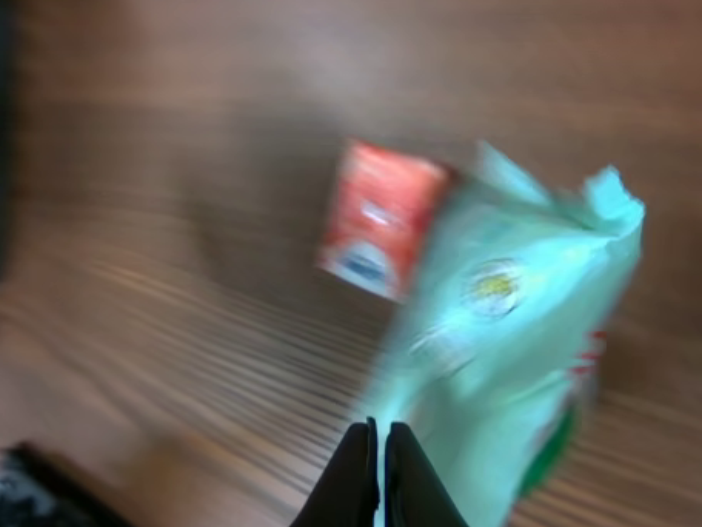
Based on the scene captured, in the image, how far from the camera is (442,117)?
265 millimetres

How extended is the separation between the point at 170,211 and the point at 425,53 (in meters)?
0.229

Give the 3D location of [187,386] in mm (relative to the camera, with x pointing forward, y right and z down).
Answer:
(389, -125, 94)

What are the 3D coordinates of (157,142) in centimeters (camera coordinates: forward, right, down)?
(39.7, -15.0, -9.4)

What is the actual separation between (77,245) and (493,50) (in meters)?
0.396

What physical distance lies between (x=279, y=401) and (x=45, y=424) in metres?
0.315

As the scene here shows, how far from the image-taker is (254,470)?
354 millimetres

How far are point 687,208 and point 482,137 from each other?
100 mm

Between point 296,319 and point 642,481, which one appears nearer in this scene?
point 642,481

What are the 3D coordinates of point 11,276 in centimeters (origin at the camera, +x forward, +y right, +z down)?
(53.5, -35.1, 1.4)

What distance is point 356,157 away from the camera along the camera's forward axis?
26.4 cm

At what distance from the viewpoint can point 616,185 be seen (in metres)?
0.218

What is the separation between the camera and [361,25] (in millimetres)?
291

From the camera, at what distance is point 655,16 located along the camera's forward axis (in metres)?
0.208

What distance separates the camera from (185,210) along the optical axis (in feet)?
1.253

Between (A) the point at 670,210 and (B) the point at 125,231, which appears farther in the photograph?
(B) the point at 125,231

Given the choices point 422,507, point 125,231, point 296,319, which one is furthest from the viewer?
point 125,231

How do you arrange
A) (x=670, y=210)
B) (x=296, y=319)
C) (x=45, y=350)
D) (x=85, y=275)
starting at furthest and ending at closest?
(x=45, y=350) → (x=85, y=275) → (x=296, y=319) → (x=670, y=210)

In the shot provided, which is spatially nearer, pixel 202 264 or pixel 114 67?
pixel 202 264

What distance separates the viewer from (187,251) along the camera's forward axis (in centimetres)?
38.2

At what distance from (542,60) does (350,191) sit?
0.115 meters

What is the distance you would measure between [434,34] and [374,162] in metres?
0.079

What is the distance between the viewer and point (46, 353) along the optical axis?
503 millimetres
